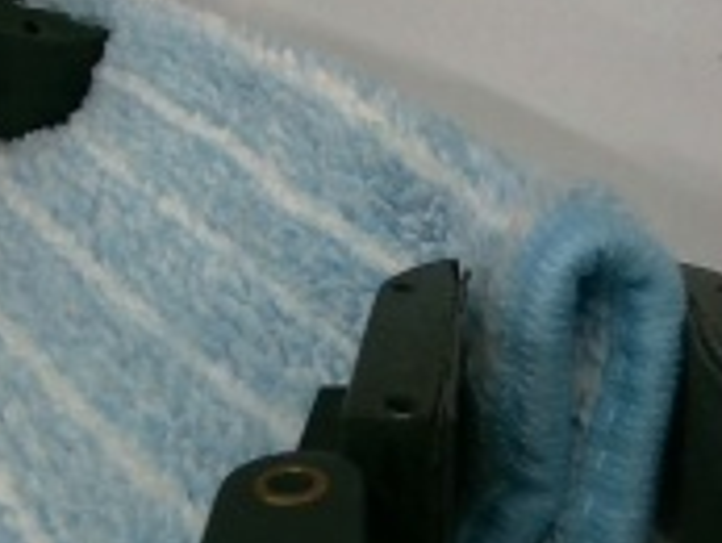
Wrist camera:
(1) Give me the range from the camera to the surface at (653,190).
Solution: About 4.8 inches
(2) How far off is the surface at (22,486) from whoever took this picture?
Solution: About 4.2 inches
(3) Please tell me the depth of the surface at (156,315) as seen from the camera.
Solution: About 4.6 inches
